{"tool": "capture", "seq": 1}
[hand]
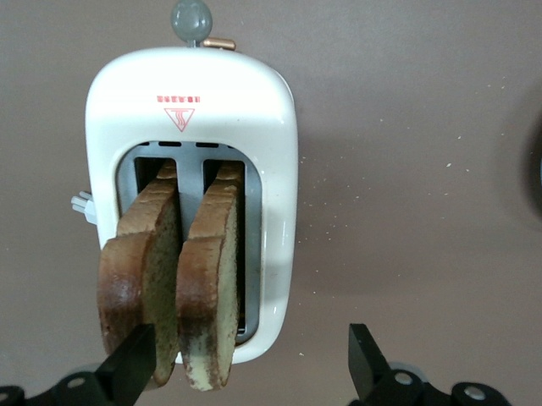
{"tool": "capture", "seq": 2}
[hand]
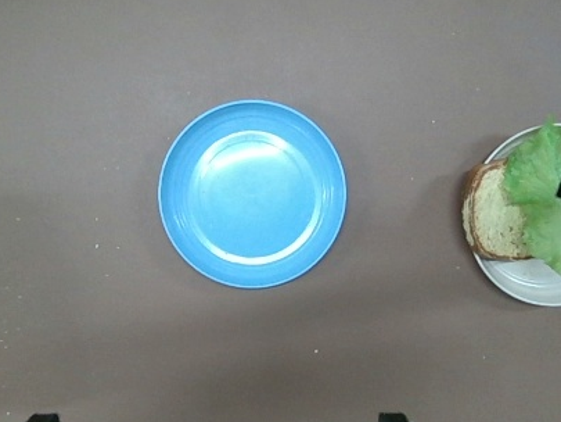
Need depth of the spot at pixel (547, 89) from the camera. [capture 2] approximately 0.613 metres
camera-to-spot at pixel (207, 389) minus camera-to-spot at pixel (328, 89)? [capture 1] approximately -0.157 metres
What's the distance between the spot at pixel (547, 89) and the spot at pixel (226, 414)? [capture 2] approximately 0.513 metres
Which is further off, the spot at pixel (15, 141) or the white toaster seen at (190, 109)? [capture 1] the spot at pixel (15, 141)
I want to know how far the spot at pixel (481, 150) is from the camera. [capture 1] approximately 0.349 metres
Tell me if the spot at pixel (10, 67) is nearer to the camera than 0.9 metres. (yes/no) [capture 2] yes
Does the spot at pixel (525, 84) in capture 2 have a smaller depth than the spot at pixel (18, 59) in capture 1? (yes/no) no
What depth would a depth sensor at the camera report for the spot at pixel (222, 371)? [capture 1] approximately 0.175 metres
